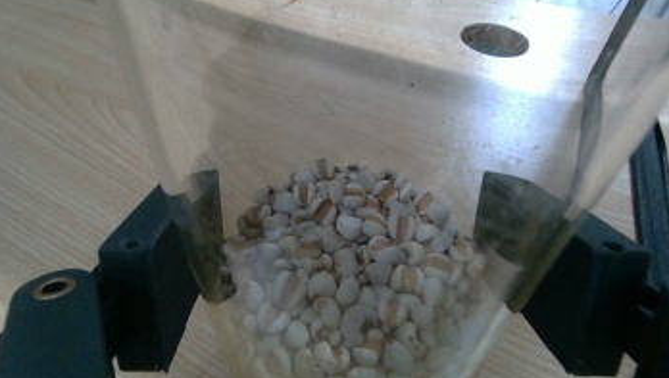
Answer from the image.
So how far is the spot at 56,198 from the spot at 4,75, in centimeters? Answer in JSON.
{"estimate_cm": 11.9}

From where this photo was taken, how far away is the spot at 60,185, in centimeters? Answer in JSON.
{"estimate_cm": 17.7}

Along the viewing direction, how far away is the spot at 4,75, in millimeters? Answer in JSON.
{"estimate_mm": 231}

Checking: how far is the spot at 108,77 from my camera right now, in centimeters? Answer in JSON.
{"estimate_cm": 23.5}

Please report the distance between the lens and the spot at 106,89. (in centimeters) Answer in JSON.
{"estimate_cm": 22.7}

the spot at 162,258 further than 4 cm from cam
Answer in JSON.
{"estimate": true}

